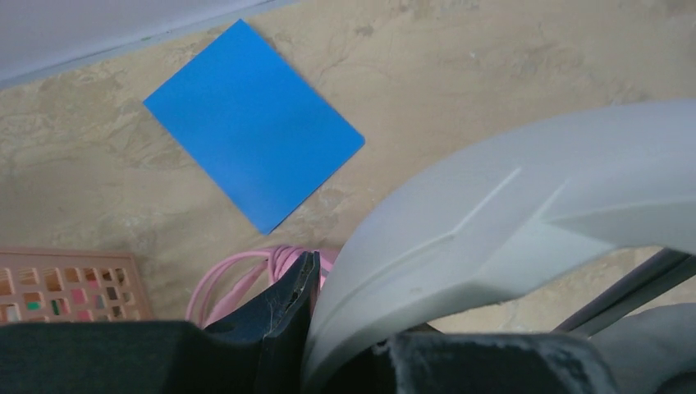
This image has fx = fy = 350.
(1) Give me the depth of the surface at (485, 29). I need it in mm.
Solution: Approx. 431 mm.
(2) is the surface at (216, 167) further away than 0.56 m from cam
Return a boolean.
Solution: False
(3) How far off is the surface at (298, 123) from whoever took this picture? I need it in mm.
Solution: Approx. 419 mm.
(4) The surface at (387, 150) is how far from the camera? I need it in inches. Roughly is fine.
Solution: Approx. 16 in.
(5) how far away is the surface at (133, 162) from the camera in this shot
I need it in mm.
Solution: Approx. 432 mm.
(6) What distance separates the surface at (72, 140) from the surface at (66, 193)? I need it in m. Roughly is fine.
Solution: Approx. 0.07 m.
